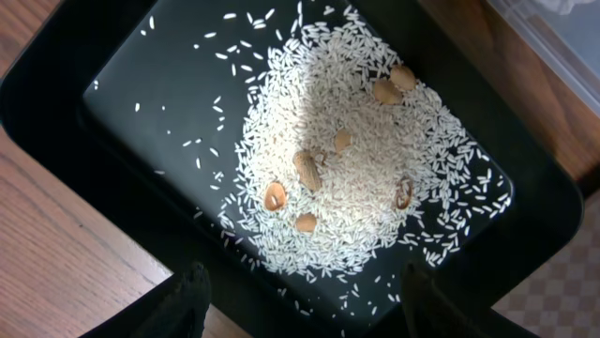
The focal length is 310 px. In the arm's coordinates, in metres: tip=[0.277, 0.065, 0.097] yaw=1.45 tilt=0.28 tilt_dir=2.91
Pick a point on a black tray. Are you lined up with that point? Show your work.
Black tray: pixel (52, 73)
Going straight down, the gripper lands at: (295, 193)
Gap right in the image ≈ -0.128 m
Gap up in the image ≈ 0.071 m
Image right, in the arm's axes = (cos(yaw), sin(yaw)) = (cos(1.45), sin(1.45)) = (0.121, 0.993)
Image up, in the arm's axes = (-sin(yaw), cos(yaw)) = (-0.993, 0.121)
Move = gap right * image right + gap up * image up = -0.128 * (0.121, 0.993) + 0.071 * (-0.993, 0.121) = (-0.086, -0.119) m
New position = tip + move = (0.277, 0.065) + (-0.086, -0.119) = (0.191, -0.054) m
Distance to move = sqrt((-0.086)^2 + (-0.119)^2) = 0.147 m
Lined up (within 0.02 m)? 0.147 >= 0.02, so no
